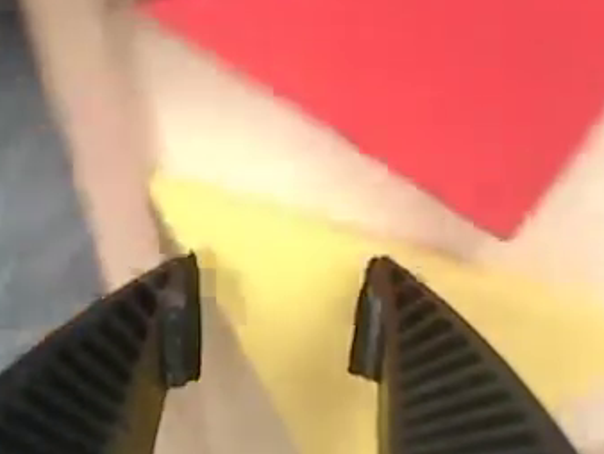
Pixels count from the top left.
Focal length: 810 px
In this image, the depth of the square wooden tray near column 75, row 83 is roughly 12cm.
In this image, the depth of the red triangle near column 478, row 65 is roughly 12cm.
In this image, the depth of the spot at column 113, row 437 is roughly 9cm.
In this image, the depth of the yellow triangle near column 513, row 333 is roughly 15cm.
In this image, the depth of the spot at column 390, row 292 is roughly 12cm.
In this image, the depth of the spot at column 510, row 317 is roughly 15cm.
